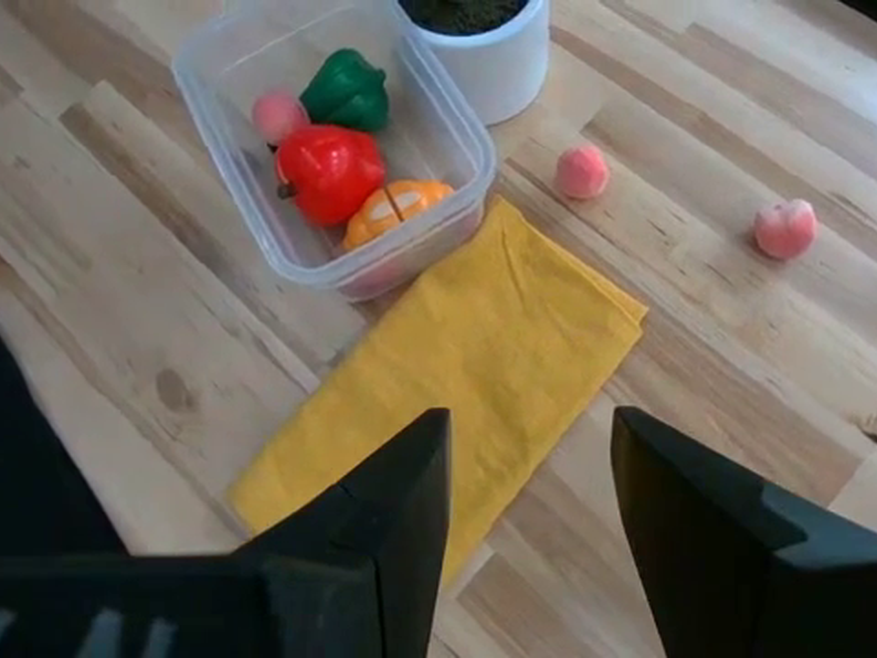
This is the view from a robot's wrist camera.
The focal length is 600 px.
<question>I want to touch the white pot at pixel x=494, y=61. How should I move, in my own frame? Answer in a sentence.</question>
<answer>Relative to the jaws and in their own frame, the white pot is 6 mm left, 81 mm up and 267 mm forward.</answer>
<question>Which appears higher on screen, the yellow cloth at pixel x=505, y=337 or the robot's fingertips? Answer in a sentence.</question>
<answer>In the photo, the yellow cloth at pixel x=505, y=337 appears higher than the robot's fingertips.</answer>
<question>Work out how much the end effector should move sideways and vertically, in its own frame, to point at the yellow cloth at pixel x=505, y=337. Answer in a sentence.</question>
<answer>To line the gripper up with the yellow cloth at pixel x=505, y=337 in its own frame, it should move 1 mm right and 66 mm down.</answer>
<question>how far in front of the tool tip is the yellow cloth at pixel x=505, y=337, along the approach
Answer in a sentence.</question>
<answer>The yellow cloth lies ahead of the gripper tips, along the gripper axis, by 219 mm.</answer>
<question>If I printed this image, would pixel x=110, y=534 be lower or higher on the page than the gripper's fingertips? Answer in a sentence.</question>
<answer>Pixel x=110, y=534 is lower in the image.</answer>
